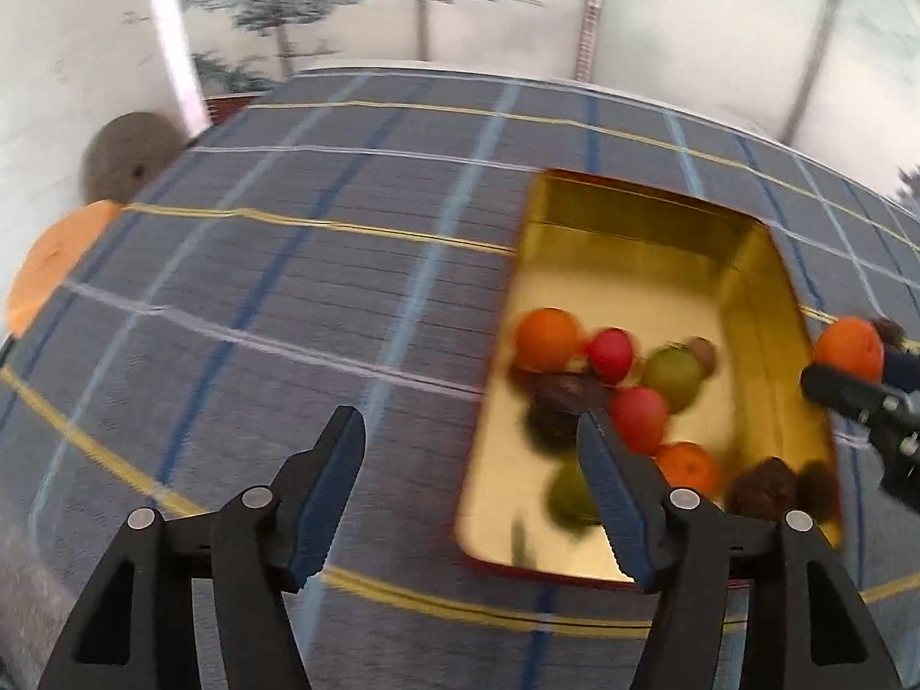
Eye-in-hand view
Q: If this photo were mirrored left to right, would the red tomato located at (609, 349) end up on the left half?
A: yes
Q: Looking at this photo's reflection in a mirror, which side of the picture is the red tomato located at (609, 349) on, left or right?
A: left
